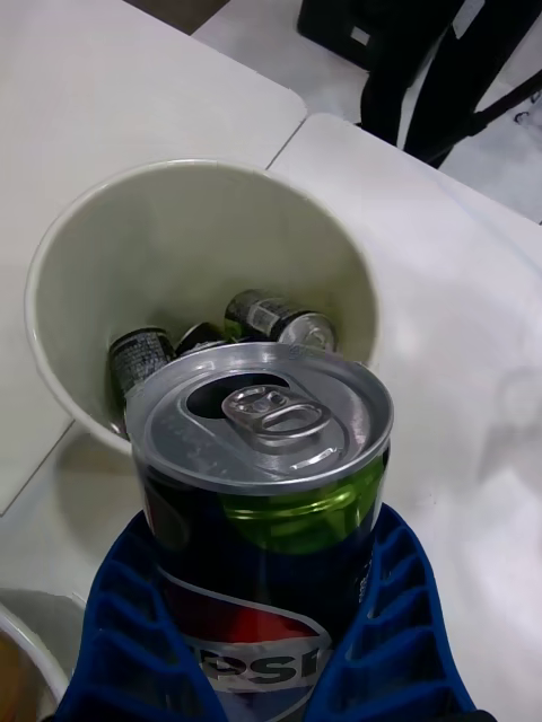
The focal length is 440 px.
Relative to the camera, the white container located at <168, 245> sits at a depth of 34.1 cm.
